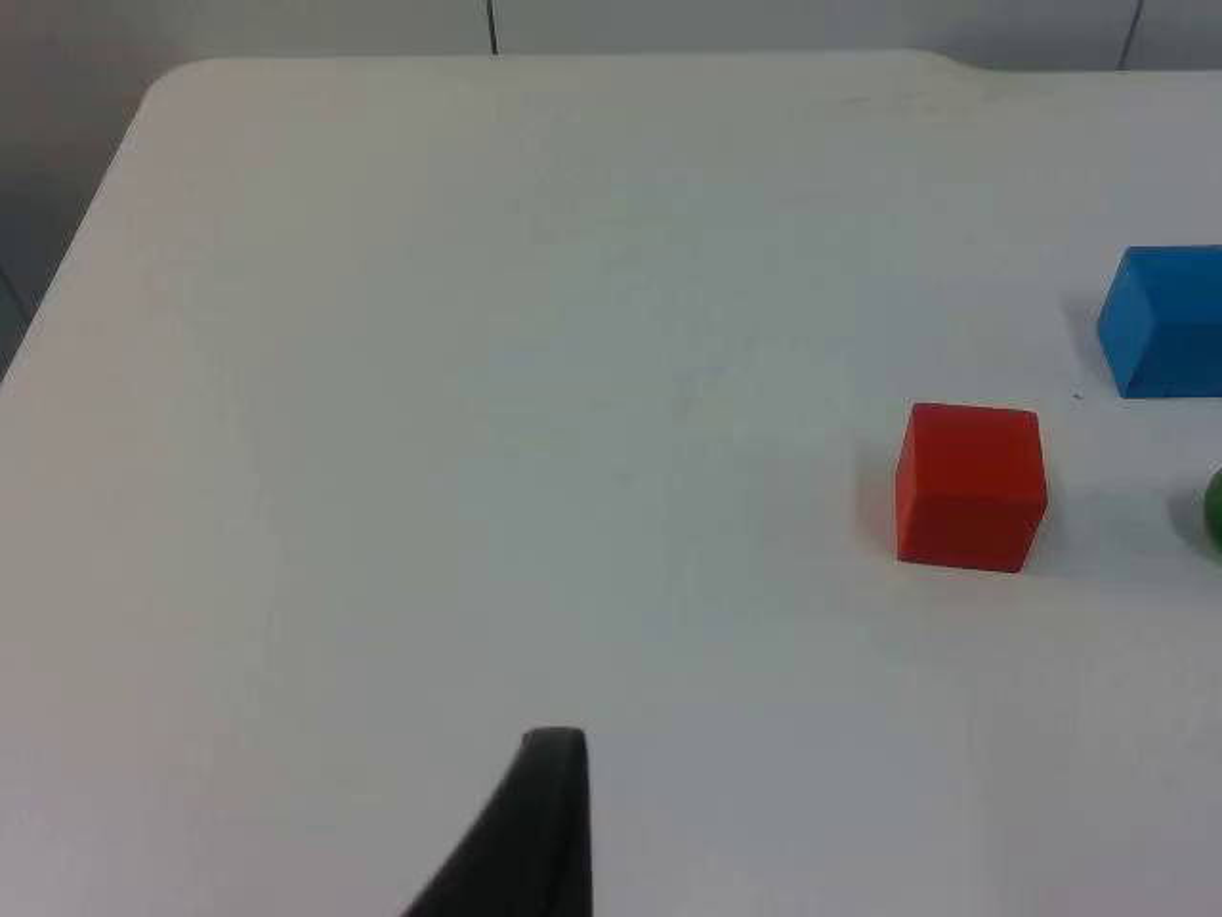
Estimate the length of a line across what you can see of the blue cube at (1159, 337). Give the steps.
Actual size ~ 6.7 cm
Edge pixels: (1159, 247), (1159, 396)
Apparent size = 396 - 247 = 149 px
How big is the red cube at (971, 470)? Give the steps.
Actual size ~ 6.4 cm
Edge pixels: (965, 566), (976, 408)
Apparent size = sqrt((976 - 965)**2 + (566 - 408)**2) = 158 px
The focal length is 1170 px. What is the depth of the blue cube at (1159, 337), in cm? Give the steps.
Depth = focal length * actual size / apparent size = 1170 * 6.7 / 149 = 52.6 cm
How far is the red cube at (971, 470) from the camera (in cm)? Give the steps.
Depth = focal length * actual size / apparent size = 1170 * 6.4 / 158 = 47.4 cm
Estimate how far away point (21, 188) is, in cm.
83.0
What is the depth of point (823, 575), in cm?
47.8
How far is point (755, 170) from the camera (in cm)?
66.3
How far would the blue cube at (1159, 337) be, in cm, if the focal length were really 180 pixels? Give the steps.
Depth = focal length * actual size / apparent size = 180 * 6.7 / 149 = 8.1 cm
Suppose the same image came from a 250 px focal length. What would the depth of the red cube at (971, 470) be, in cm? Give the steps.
Depth = focal length * actual size / apparent size = 250 * 6.4 / 158 = 10.1 cm
